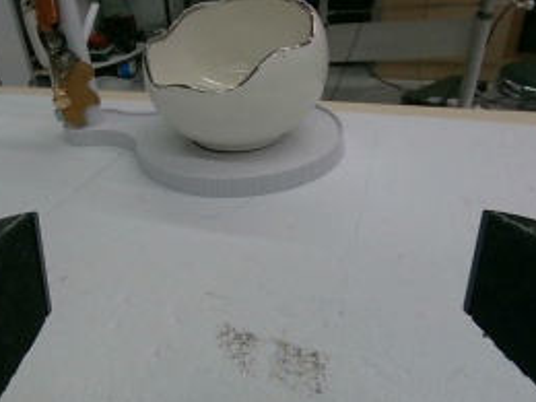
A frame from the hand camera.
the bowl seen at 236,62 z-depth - 38.0 cm.
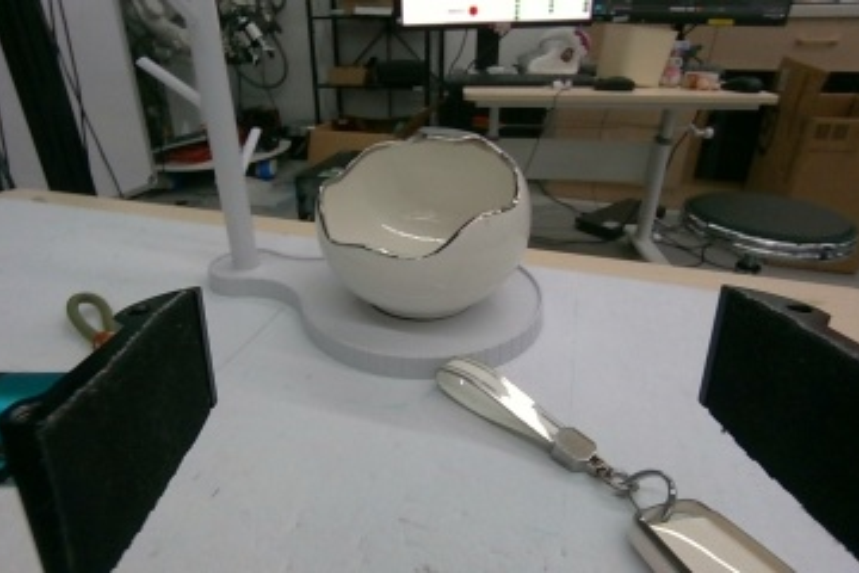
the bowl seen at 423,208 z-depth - 38.2 cm.
